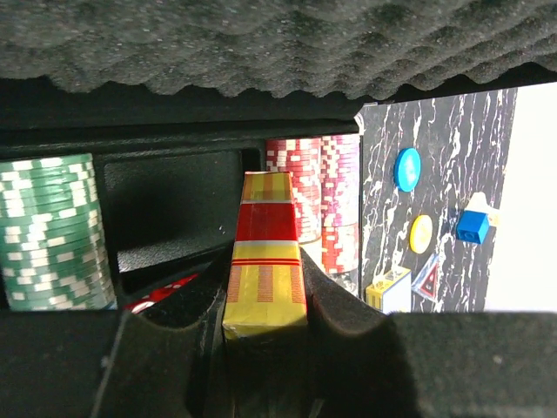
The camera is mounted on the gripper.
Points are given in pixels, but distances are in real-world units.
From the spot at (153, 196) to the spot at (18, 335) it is 16.9 cm.
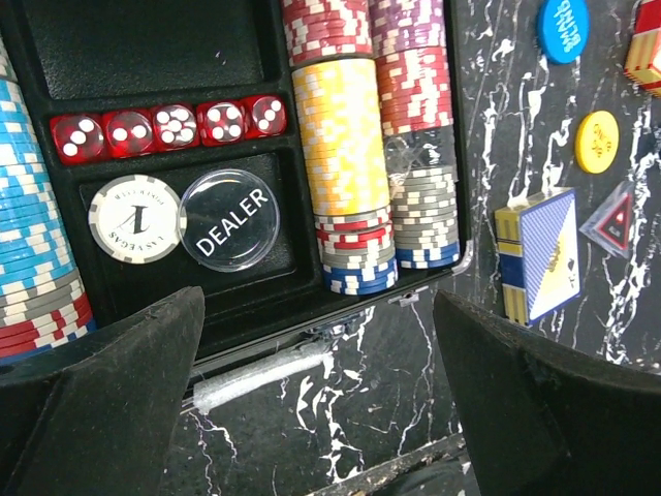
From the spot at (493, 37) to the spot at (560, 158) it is 11.5 cm.
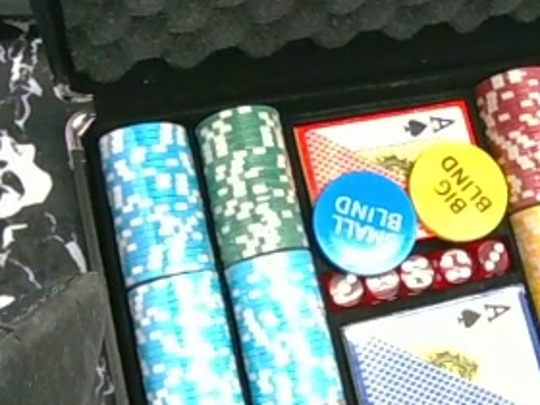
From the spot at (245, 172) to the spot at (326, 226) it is 4.6 cm.
